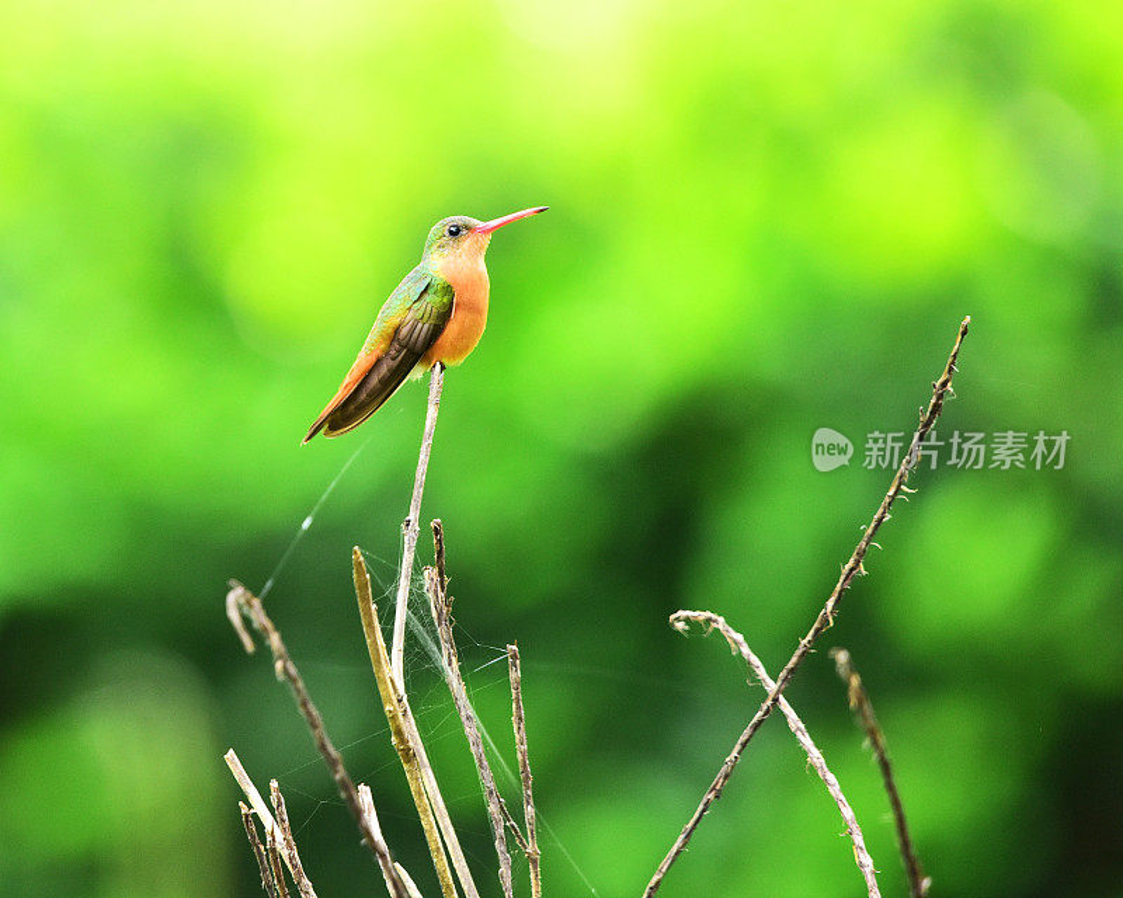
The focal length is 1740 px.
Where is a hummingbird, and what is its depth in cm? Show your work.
Position in the image: (420, 322)
Edge pixels: (305, 442), (535, 206)
Span in the image = √((535 - 305)² + (442 - 206)²) = 330 px
Actual span ≈ 9.2 cm
Distance from the camera = focal length · actual span / span in the image = 1740 · 9.2 / 330 = 48.5 cm
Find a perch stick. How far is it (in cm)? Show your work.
Position in the image: (413, 528)
Edge pixels: (399, 688), (438, 362)
Span in the image = √((438 - 399)² + (688 - 362)²) = 328 px
Actual span ≈ 9.6 cm
Distance from the camera = focal length · actual span / span in the image = 1740 · 9.6 / 328 = 50.9 cm
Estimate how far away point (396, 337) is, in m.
0.490
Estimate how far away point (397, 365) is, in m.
0.487
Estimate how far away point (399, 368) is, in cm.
48.7
